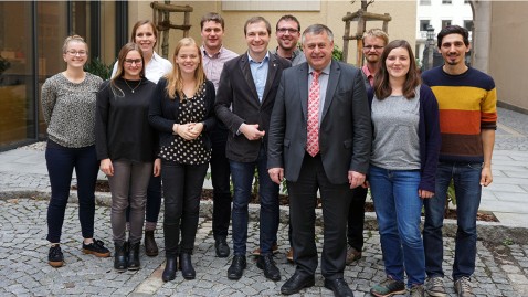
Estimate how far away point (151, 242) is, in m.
5.13
